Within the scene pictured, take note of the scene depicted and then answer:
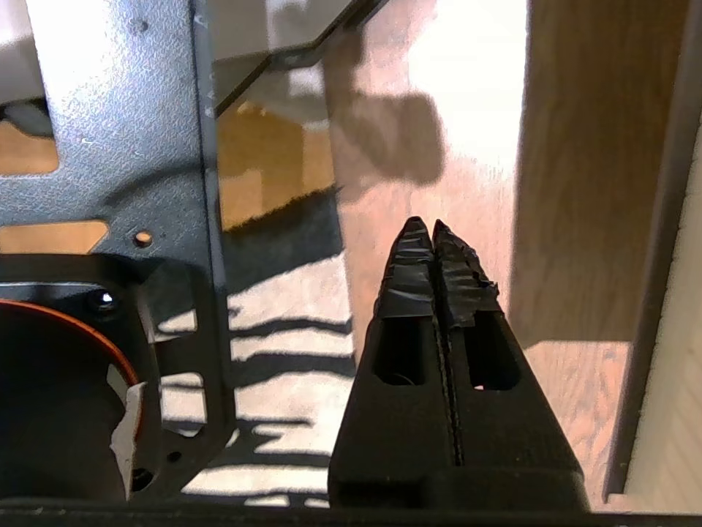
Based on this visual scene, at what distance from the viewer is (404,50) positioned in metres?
0.517

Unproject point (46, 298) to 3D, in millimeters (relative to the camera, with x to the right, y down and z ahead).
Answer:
(-89, 10, 143)

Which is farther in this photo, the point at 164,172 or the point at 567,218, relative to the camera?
the point at 567,218

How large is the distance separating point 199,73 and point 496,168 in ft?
1.505

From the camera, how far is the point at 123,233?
0.160m

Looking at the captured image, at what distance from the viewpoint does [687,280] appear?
0.261 metres

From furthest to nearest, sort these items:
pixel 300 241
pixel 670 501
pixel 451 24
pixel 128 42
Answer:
pixel 300 241
pixel 451 24
pixel 670 501
pixel 128 42

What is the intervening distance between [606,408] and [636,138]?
377 millimetres

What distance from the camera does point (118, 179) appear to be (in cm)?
15.3

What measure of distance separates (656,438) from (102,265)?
34.1cm

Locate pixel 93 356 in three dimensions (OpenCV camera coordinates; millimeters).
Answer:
(-77, 28, 146)

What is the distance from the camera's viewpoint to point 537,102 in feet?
1.671

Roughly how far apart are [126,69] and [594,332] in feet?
2.034

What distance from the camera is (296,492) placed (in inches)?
31.32

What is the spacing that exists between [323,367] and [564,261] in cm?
36.5

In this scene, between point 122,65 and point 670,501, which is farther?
point 670,501

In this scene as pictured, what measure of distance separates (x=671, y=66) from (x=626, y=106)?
0.056 metres

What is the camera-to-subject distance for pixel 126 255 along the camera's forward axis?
16.2cm

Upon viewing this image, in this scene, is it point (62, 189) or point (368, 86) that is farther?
point (368, 86)

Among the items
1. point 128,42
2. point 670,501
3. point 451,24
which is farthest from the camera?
point 451,24

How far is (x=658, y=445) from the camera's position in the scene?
0.299m

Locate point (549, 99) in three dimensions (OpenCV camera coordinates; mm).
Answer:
(220, -181, 506)

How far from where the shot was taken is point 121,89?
14.5 cm
